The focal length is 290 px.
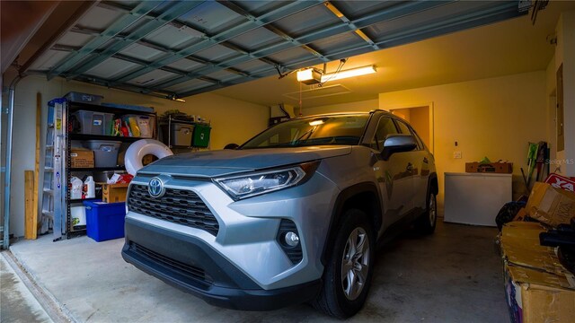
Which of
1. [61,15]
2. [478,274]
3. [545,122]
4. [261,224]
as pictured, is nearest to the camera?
[261,224]

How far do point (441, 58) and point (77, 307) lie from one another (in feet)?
17.2

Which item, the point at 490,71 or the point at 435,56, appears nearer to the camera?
the point at 435,56

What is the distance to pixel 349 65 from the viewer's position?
4840 mm

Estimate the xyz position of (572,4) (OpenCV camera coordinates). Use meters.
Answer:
(2.91, -1.60, 2.99)

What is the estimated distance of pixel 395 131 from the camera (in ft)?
10.2

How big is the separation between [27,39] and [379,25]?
333cm

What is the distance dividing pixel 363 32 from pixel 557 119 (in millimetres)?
2653

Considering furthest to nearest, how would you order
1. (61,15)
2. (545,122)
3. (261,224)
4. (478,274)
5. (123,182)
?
(545,122)
(123,182)
(61,15)
(478,274)
(261,224)

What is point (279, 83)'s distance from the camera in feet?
18.9

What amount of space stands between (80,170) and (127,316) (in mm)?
3113

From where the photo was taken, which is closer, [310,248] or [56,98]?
[310,248]

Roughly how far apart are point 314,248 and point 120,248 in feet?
9.94

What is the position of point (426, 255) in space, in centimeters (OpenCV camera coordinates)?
(146, 99, 309)

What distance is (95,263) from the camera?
2.95 meters

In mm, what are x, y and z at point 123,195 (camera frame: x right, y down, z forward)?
(-2296, 472, 4098)

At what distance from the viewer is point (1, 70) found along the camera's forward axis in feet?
11.6

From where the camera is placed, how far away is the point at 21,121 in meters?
4.02

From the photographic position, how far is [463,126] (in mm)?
5918

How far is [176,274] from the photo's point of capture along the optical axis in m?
1.54

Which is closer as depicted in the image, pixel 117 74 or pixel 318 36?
pixel 318 36

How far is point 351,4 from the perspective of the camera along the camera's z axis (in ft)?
8.20

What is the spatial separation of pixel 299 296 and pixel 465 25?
2.84 meters
